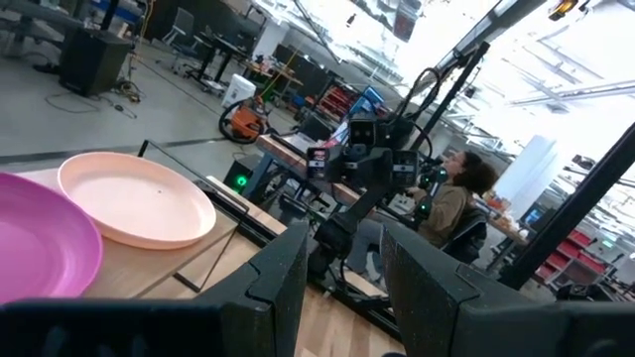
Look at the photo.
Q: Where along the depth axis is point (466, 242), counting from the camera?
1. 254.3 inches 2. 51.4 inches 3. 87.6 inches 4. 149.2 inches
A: 3
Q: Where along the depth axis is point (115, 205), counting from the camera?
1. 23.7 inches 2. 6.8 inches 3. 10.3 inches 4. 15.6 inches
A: 4
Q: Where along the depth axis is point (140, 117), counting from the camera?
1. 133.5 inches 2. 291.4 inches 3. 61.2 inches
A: 1
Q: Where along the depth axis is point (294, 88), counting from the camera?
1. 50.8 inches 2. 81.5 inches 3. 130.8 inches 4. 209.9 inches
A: 4
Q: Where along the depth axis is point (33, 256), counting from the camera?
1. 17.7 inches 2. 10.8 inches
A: 2
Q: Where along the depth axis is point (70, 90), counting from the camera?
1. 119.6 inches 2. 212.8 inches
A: 1
